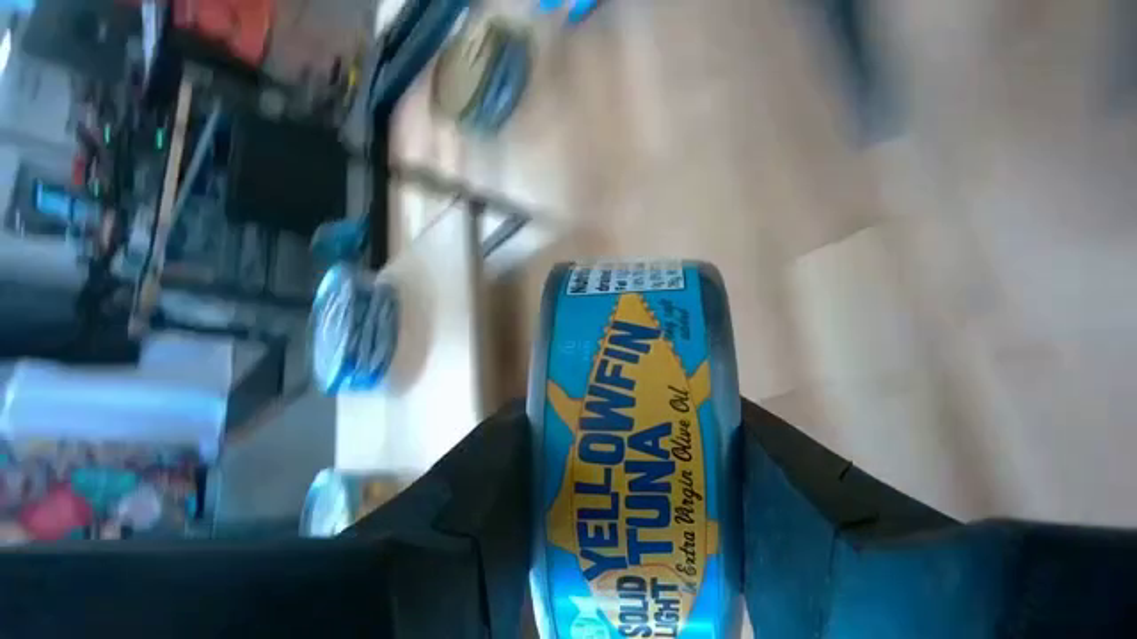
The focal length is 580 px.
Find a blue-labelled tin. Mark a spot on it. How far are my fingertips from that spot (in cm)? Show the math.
Where the fingertips would meet: at (625, 425), depth ≈ 11.0 cm
Blue-labelled tin: at (357, 300), depth ≈ 38.6 cm
Forward = object depth - fingertip depth = 38.6 - 11.0 = 27.6 cm
Right of the fingertips ≈ -15.4 cm
Down from the fingertips ≈ -3.5 cm
Distance = √(forward² + right² + down²) = √(27.6² + (-15.4)² + (-3.5)²) = 31.8 cm
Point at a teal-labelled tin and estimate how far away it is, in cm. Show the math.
Location: (633, 373)
Edges: (536, 449), (733, 447)
Size in pixels = √((733 - 536)² + (449 - 447)²) = 197 px
Real size ≈ 3.0 cm
Depth = focal length × real size / size in pixels = 580 × 3.0 / 197 = 8.8 cm
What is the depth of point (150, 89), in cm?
322.1
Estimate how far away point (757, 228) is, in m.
0.25
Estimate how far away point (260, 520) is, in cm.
320.7
